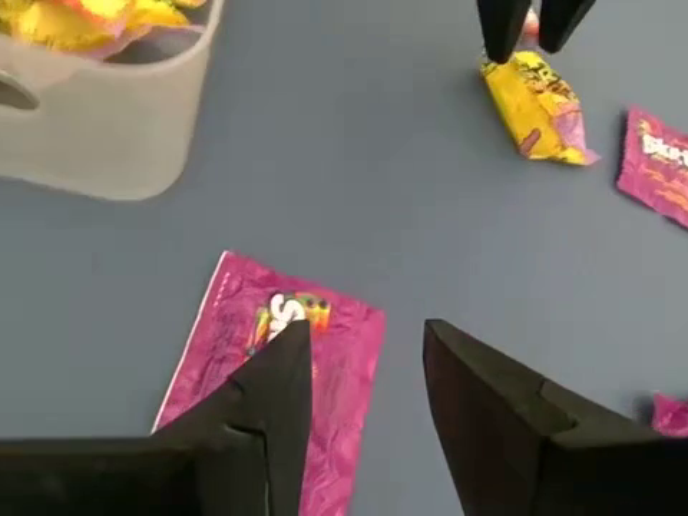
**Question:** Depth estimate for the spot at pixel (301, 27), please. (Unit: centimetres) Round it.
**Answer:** 24 cm

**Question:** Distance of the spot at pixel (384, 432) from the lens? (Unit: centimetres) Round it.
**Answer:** 18 cm

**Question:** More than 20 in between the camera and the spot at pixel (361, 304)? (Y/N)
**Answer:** N

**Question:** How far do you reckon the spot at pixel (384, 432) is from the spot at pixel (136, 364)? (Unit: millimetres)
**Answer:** 94 mm

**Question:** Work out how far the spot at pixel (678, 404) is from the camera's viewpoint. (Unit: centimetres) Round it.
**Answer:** 23 cm

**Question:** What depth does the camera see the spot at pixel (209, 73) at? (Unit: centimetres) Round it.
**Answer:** 21 cm

